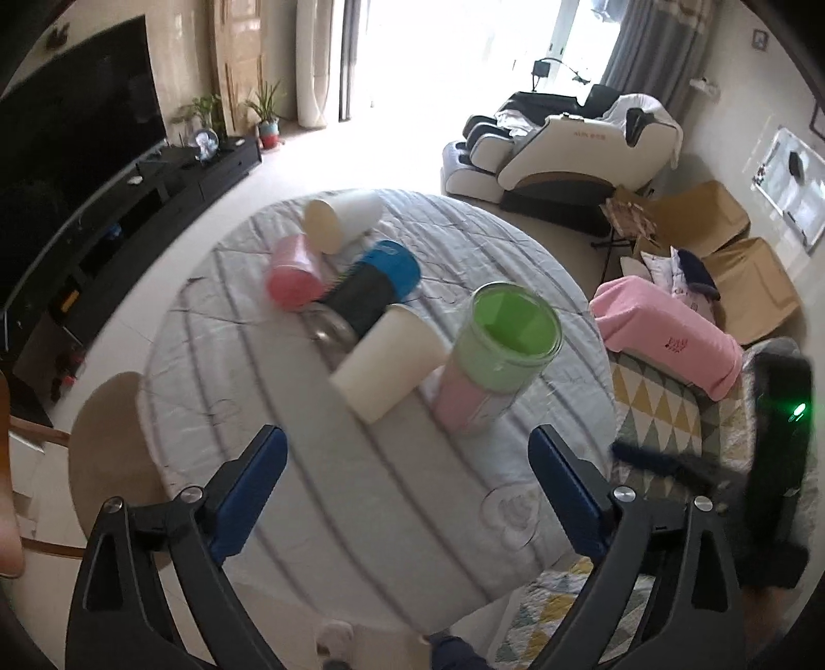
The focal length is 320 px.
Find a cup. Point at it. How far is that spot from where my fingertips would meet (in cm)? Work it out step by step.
Where the fingertips would meet: at (404, 422), depth ~ 13.1 cm
Cup: at (402, 350), depth ~ 25.0 cm
Ahead = object depth - fingertip depth = 25.0 - 13.1 = 11.9 cm
Right of the fingertips ~ -0.2 cm
Down from the fingertips ~ -2.7 cm
Straight-line distance = sqrt(ahead**2 + right**2 + down**2) = sqrt(11.9**2 + (-0.2)**2 + (-2.7)**2) = 12.2 cm
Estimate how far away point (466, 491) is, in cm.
25.0
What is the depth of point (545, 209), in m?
1.647
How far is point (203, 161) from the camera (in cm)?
132.3
